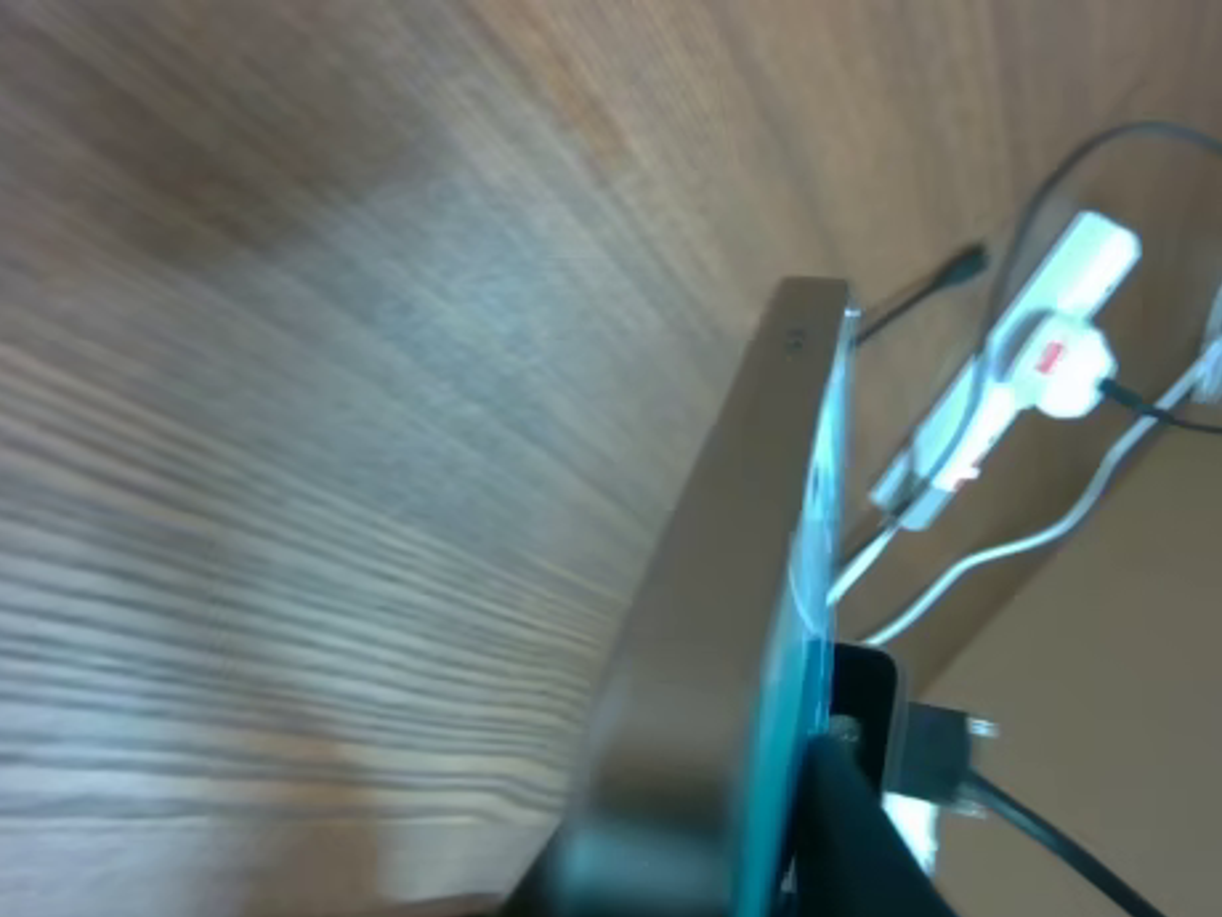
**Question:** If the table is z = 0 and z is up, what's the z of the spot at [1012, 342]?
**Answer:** 17 mm.

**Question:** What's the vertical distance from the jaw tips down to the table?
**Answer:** 177 mm.

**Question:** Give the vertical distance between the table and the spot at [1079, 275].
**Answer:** 23 mm.

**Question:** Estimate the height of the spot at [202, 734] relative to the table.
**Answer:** 0 mm.

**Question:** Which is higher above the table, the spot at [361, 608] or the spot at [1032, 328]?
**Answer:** The spot at [1032, 328].

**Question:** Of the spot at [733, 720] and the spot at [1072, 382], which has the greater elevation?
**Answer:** The spot at [733, 720].

